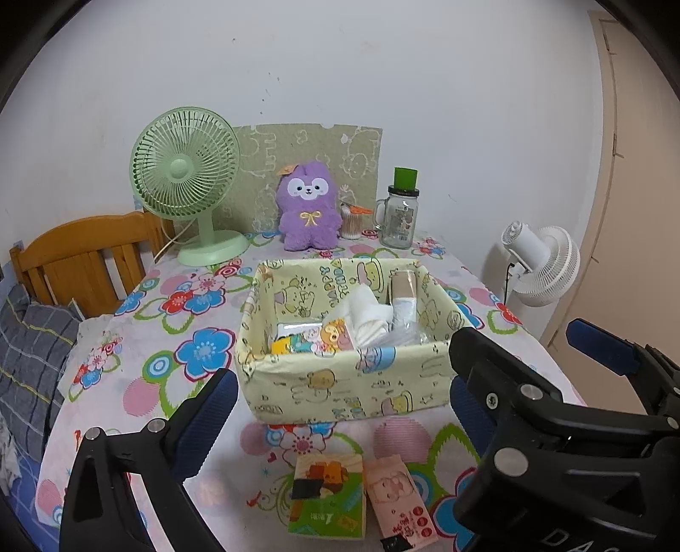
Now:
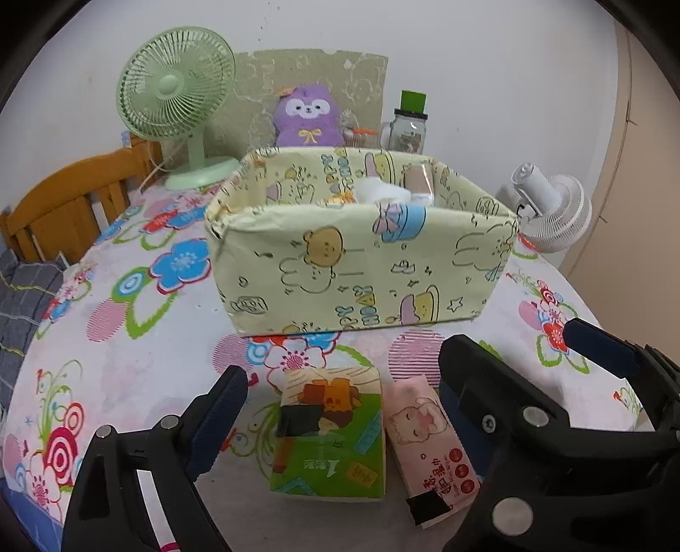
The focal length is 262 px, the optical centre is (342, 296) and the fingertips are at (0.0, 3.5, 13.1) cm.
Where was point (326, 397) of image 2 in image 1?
[324, 474]
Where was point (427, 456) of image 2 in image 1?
[396, 511]
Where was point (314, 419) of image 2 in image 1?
[316, 488]
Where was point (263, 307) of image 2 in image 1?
[279, 411]
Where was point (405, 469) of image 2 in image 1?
[380, 520]
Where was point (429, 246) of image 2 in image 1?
[400, 370]
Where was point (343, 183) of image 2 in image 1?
[339, 289]
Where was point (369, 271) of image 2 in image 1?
[355, 389]
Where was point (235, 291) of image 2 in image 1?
[258, 402]
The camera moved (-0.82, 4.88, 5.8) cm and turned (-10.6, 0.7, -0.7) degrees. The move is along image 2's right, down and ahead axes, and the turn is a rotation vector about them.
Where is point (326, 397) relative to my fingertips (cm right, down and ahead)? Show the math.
Match in image 1: (324, 474)
Lens distortion: too large to triangulate
Depth by eye ≈ 12.6 cm
Right of the camera ≈ -0.8 cm
Down from the camera ≈ 5.1 cm
Offset = (right, down, depth) - fingertips = (-0.8, 5.1, 12.6) - (0.0, 3.5, 13.1) = (-0.8, 1.6, -0.5) cm
Would the fingertips close on that exact spot? maybe
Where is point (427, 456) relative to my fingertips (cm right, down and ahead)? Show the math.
Match in image 1: (396, 511)
Lens distortion: too large to triangulate
Depth by eye ≈ 11.7 cm
Right of the camera ≈ 4.6 cm
Down from the camera ≈ 8.6 cm
Offset = (right, down, depth) - fingertips = (4.6, 8.6, 11.7) - (0.0, 3.5, 13.1) = (4.6, 5.1, -1.4) cm
Would the fingertips close on that exact spot? no
